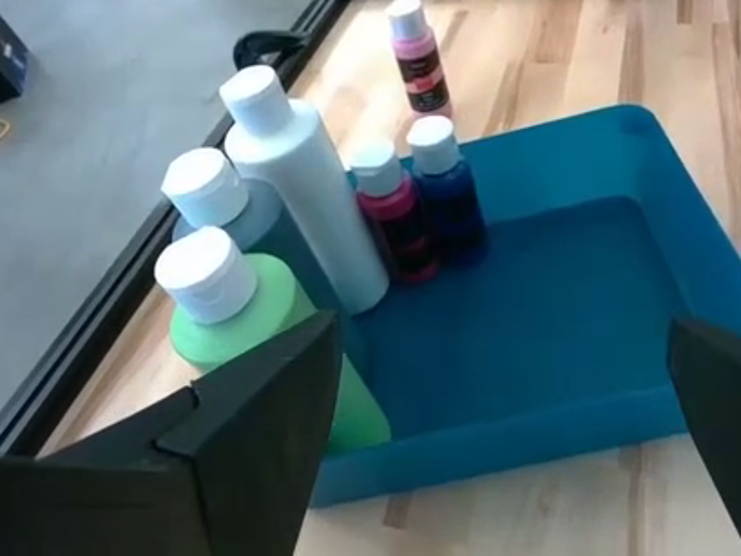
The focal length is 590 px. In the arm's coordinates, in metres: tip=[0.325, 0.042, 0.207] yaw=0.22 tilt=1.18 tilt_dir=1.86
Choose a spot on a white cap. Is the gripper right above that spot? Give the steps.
White cap: pixel (203, 274)
Spot straight below the gripper: below the picture
Offset right in the picture ≈ -0.099 m
Offset up in the picture ≈ 0.065 m
Picture right, in the arm's axes = (cos(yaw), sin(yaw)) = (cos(0.22), sin(0.22)) = (0.976, 0.218)
Picture up, in the arm's axes = (-sin(yaw), cos(yaw)) = (-0.218, 0.976)
Move = offset right × picture right + offset up × picture up = -0.099 × (0.976, 0.218) + 0.065 × (-0.218, 0.976) = (-0.111, 0.042) m
New position = tip + move = (0.325, 0.042) + (-0.111, 0.042) = (0.214, 0.084) m
Length of the move = √((-0.111)² + 0.042²) = 0.119 m
Lined up (within 0.02 m)? 0.119 ≥ 0.02, so no
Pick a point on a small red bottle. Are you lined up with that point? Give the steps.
Small red bottle: pixel (384, 187)
Spot straight below the gripper: below the picture
Offset right in the picture ≈ -0.067 m
Offset up in the picture ≈ 0.187 m
Picture right, in the arm's axes = (cos(yaw), sin(yaw)) = (cos(0.22), sin(0.22)) = (0.976, 0.218)
Picture up, in the arm's axes = (-sin(yaw), cos(yaw)) = (-0.218, 0.976)
Move = offset right × picture right + offset up × picture up = -0.067 × (0.976, 0.218) + 0.187 × (-0.218, 0.976) = (-0.106, 0.168) m
New position = tip + move = (0.325, 0.042) + (-0.106, 0.168) = (0.219, 0.210) m
Length of the move = √((-0.106)² + 0.168²) = 0.199 m
Lined up (within 0.02 m)? 0.199 ≥ 0.02, so no
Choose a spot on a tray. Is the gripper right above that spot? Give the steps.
Tray: pixel (517, 381)
Spot straight below the gripper: below the picture
Offset right in the picture ≈ -0.009 m
Offset up in the picture ≈ 0.117 m
Picture right, in the arm's axes = (cos(yaw), sin(yaw)) = (cos(0.22), sin(0.22)) = (0.976, 0.218)
Picture up, in the arm's axes = (-sin(yaw), cos(yaw)) = (-0.218, 0.976)
Move = offset right × picture right + offset up × picture up = -0.009 × (0.976, 0.218) + 0.117 × (-0.218, 0.976) = (-0.034, 0.112) m
New position = tip + move = (0.325, 0.042) + (-0.034, 0.112) = (0.291, 0.154) m
Length of the move = √((-0.034)² + 0.112²) = 0.117 m
Lined up (within 0.02 m)? 0.117 ≥ 0.02, so no
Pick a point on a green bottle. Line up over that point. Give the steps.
Green bottle: pixel (236, 292)
Spot straight below the gripper: below the picture
Offset right in the picture ≈ -0.095 m
Offset up in the picture ≈ 0.068 m
Picture right, in the arm's axes = (cos(yaw), sin(yaw)) = (cos(0.22), sin(0.22)) = (0.976, 0.218)
Picture up, in the arm's axes = (-sin(yaw), cos(yaw)) = (-0.218, 0.976)
Move = offset right × picture right + offset up × picture up = -0.095 × (0.976, 0.218) + 0.068 × (-0.218, 0.976) = (-0.108, 0.046) m
New position = tip + move = (0.325, 0.042) + (-0.108, 0.046) = (0.217, 0.088) m
Length of the move = √((-0.108)² + 0.046²) = 0.117 m
Lined up already (within 0.02 m)? 0.117 ≥ 0.02, so no
